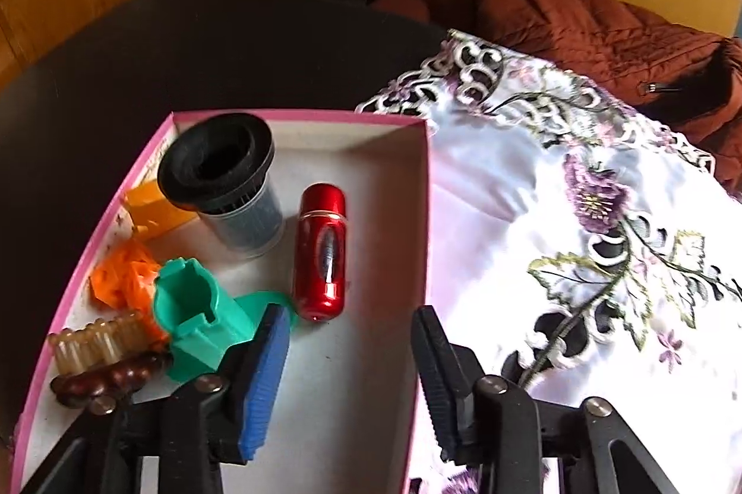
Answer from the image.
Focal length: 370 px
Input: Width of the red metal cylinder greater than 2 in?
Output: no
Input: Tell me: the brown-handled brush or the floral tablecloth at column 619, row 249, which is nearer the camera?
Output: brown-handled brush
Input: When you look at this photo, can you tell me which of the two, the brown jacket or the black-capped cup, is positioned farther away from the camera that took it?
Output: brown jacket
